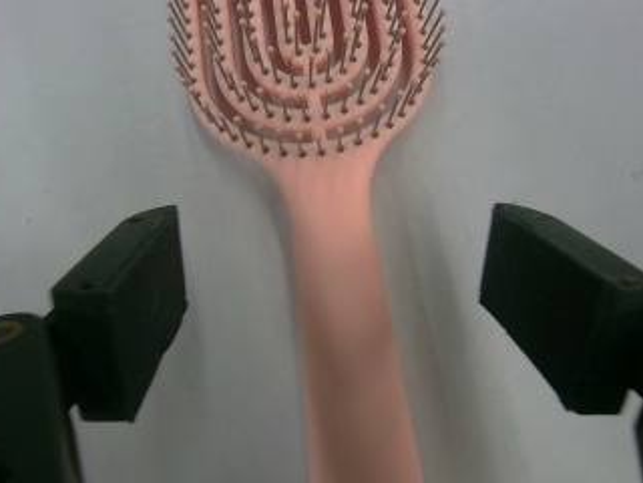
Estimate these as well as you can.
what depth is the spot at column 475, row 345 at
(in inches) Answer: 5 inches
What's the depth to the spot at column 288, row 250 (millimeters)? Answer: 131 millimeters
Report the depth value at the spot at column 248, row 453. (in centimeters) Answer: 13 centimeters
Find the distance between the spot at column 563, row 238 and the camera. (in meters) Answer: 0.08 meters
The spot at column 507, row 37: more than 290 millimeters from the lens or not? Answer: no
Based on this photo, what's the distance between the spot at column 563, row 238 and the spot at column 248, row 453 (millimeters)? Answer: 103 millimeters
